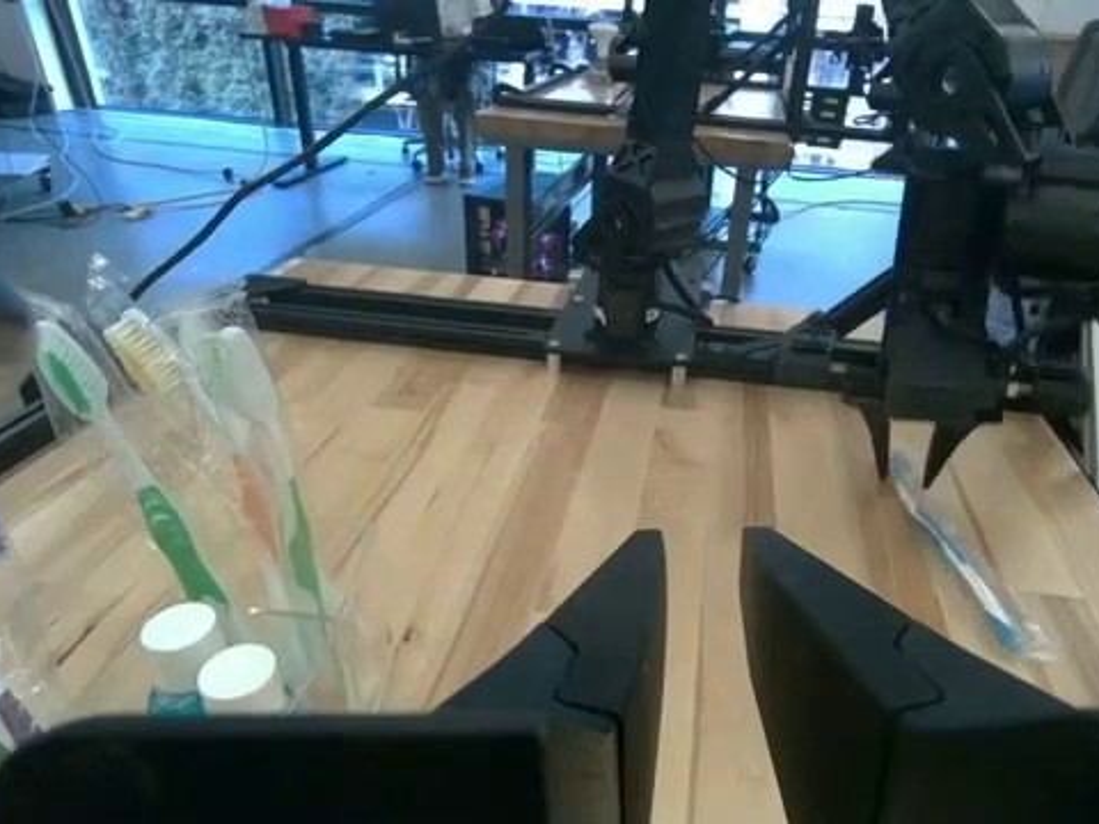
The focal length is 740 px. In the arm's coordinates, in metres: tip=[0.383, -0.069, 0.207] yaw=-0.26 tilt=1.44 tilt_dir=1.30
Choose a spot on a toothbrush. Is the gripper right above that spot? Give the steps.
Toothbrush: pixel (74, 376)
Going straight down, the gripper lands: below the image
Error right in the image ≈ -0.185 m
Error up in the image ≈ 0.120 m
Image right, in the arm's axes = (cos(yaw), sin(yaw)) = (cos(-0.26), sin(-0.26)) = (0.966, -0.257)
Image up, in the arm's axes = (-sin(yaw), cos(yaw)) = (0.257, 0.966)
Move = error right · image right + error up · image up = -0.185 · (0.966, -0.257) + 0.120 · (0.257, 0.966) = (-0.148, 0.163) m
Goal = tip + move = (0.383, -0.069) + (-0.148, 0.163) = (0.235, 0.094) m
Distance to move = √((-0.148)² + 0.163²) = 0.220 m
Lined up (within 0.02 m)? 0.220 ≥ 0.02, so no
